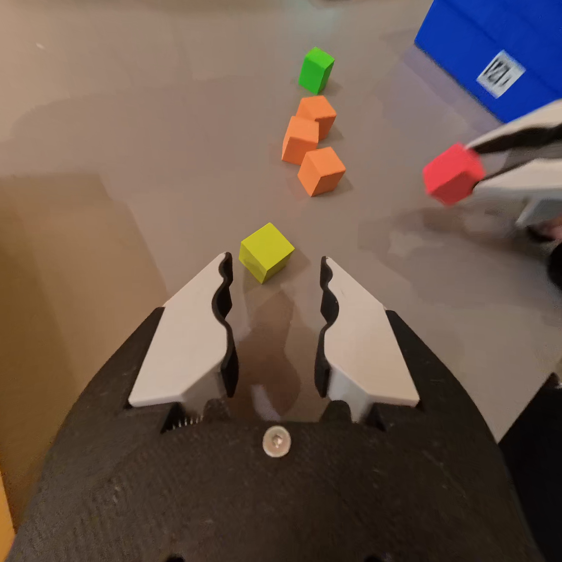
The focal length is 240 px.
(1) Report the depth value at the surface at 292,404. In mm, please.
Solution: about 145 millimeters
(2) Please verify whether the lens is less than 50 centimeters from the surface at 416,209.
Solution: yes
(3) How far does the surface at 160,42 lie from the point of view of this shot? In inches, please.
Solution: about 9 inches
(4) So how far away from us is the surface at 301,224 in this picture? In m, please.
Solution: about 0.19 meters
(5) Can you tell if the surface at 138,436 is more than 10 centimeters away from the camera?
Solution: no
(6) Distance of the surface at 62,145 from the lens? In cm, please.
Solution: about 17 centimeters
